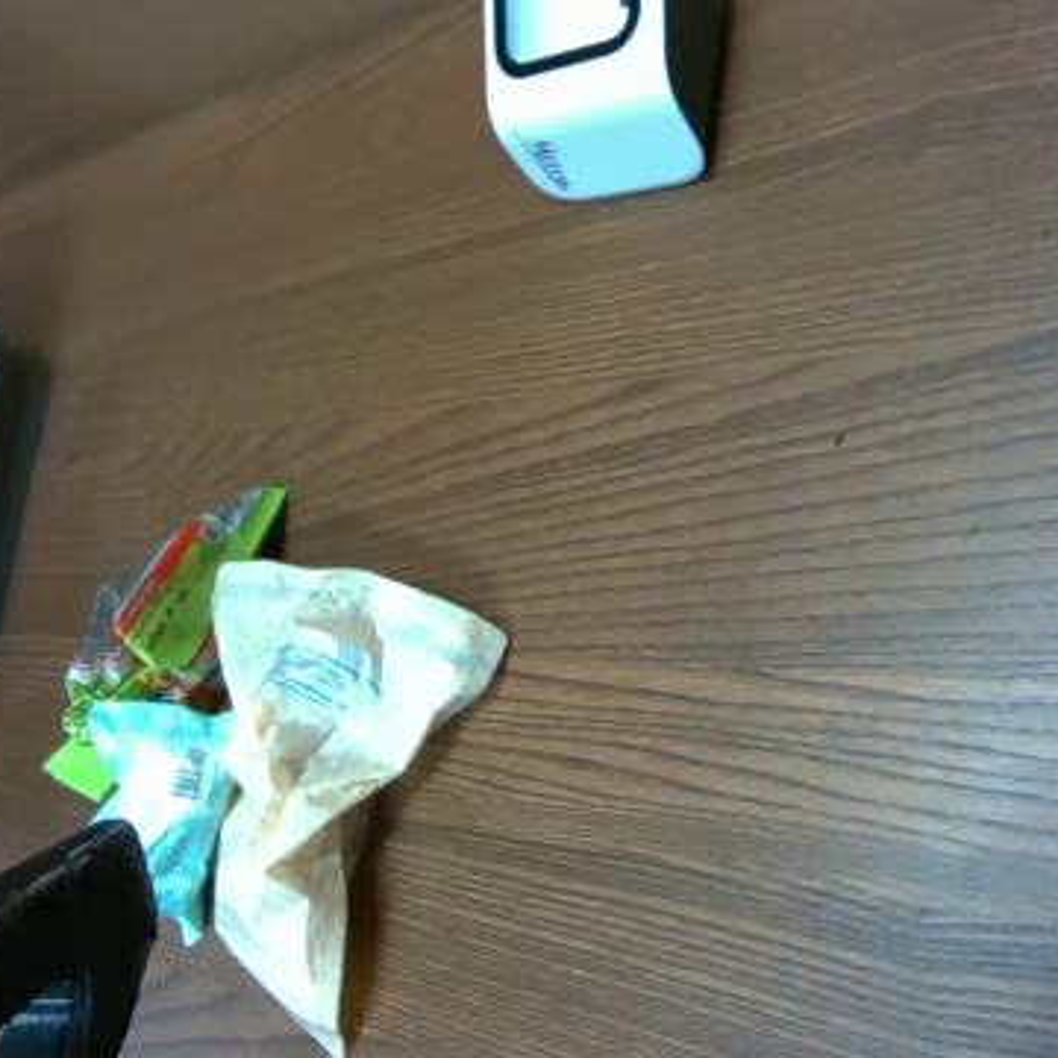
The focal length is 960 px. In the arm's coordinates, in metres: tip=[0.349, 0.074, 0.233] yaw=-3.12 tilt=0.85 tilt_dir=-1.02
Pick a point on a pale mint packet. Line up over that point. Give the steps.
Pale mint packet: at (160, 745)
Where the gripper would land: (997, 824)
Gap right in the picture ~ -0.346 m
Gap up in the picture ~ 0.029 m
Picture right, in the arm's axes = (cos(yaw), sin(yaw)) = (cos(-3.12), sin(-3.12)) = (-1.000, -0.022)
Picture up, in the arm's axes = (-sin(yaw), cos(yaw)) = (0.022, -1.000)
Move = gap right * picture right + gap up * picture up = -0.346 * (-1.000, -0.022) + 0.029 * (0.022, -1.000) = (0.347, -0.021) m
Target = tip + move = (0.349, 0.074) + (0.347, -0.021) = (0.696, 0.053) m
Length of the move = sqrt(0.347**2 + (-0.021)**2) = 0.348 m
Lined up already (within 0.02 m)? 0.348 >= 0.02, so no
